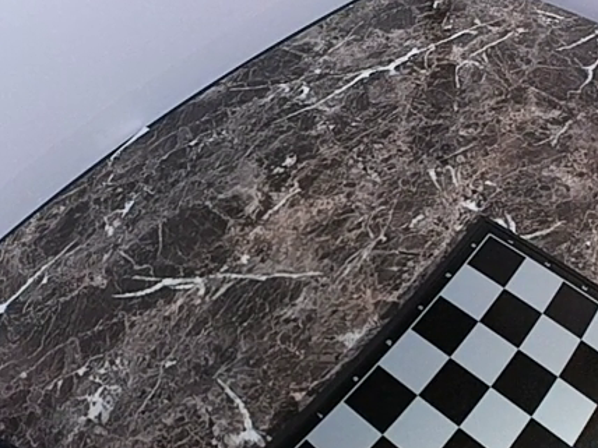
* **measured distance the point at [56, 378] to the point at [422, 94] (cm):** 42.7
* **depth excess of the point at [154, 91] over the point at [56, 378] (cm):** 19.0
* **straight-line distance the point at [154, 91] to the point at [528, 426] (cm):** 49.2
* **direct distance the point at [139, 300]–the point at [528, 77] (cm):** 44.3
